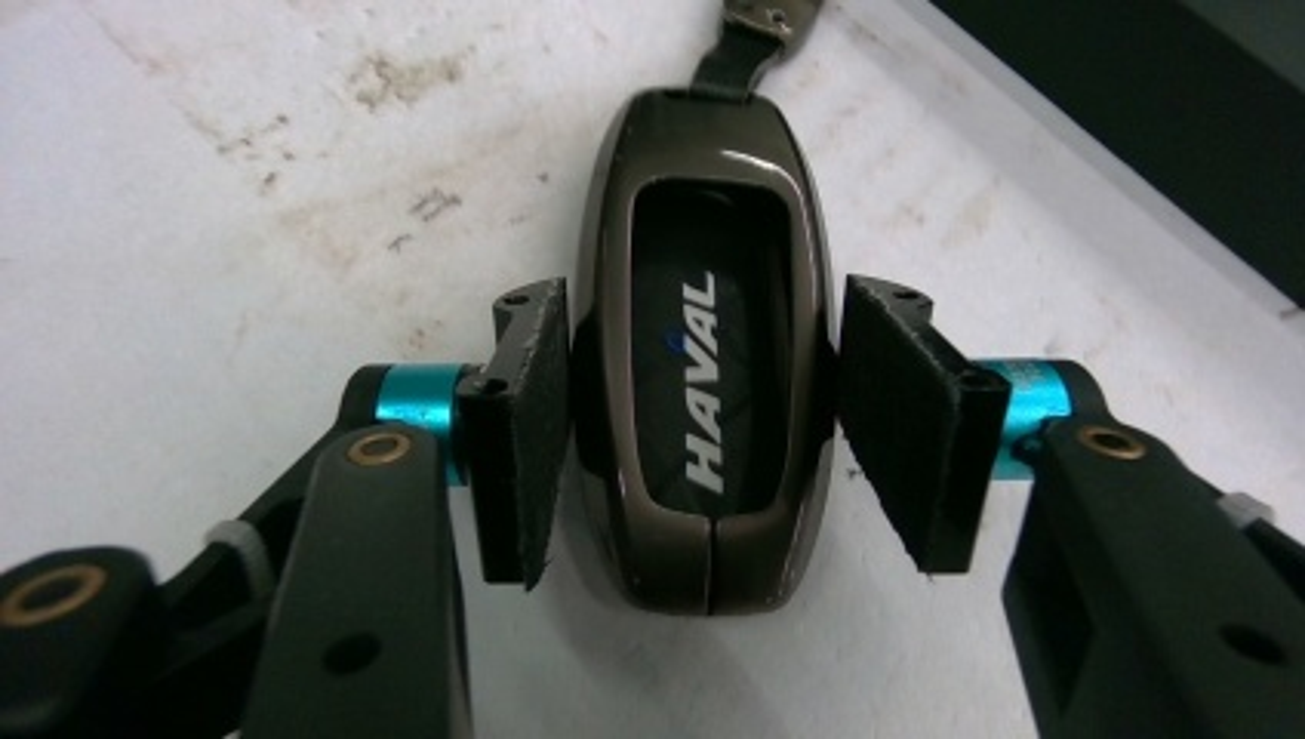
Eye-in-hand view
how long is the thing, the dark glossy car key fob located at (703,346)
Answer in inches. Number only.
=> 3.1
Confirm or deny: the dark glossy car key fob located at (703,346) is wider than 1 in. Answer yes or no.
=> yes
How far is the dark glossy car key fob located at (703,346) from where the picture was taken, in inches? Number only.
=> 3.8
